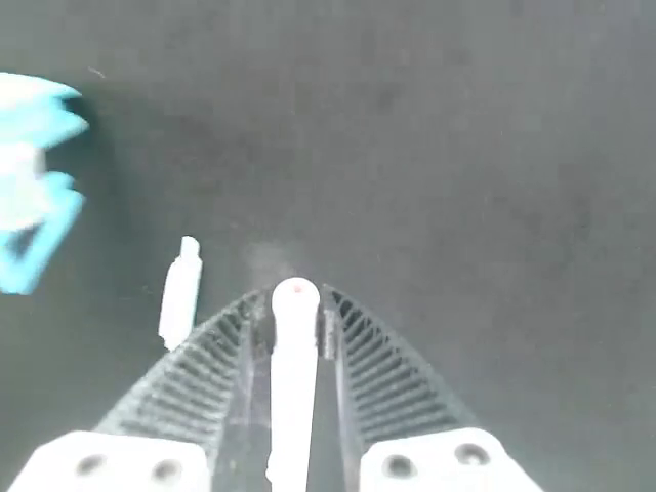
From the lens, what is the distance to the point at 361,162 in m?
0.269

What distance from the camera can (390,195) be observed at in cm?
27.3

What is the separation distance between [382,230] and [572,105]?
13.3cm

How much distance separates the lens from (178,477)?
0.244 feet

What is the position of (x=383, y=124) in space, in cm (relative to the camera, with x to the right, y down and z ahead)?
(2.8, -7.0, 26.6)

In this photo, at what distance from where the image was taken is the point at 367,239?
27.5 centimetres

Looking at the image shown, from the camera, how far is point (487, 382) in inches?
11.48

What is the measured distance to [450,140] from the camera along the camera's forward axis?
0.271 m

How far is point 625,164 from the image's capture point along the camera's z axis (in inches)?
11.04

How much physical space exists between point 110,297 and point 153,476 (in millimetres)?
219

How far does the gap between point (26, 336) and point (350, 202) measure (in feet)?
0.661

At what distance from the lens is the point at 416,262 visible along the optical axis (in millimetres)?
279

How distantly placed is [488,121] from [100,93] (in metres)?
0.217

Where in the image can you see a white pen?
[294,369]

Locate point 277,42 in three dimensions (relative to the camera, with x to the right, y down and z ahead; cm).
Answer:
(-3.2, -11.1, 25.3)
